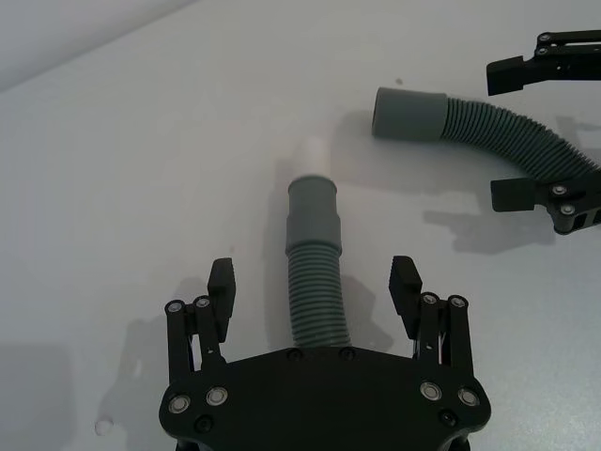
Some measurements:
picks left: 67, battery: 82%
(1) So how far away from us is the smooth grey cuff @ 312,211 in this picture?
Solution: 176 millimetres
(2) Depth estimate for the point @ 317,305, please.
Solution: 159 millimetres
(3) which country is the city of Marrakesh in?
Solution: Marrakesh is in Morocco.
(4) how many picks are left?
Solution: 67 picks
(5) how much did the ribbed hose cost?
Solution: Can't tell from the photo.
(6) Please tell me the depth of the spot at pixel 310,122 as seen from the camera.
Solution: 234 millimetres
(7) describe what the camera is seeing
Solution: Black grippers are positioned around ribbed grey-green hose ends with smooth cuffs, lying on a plain pale surface.
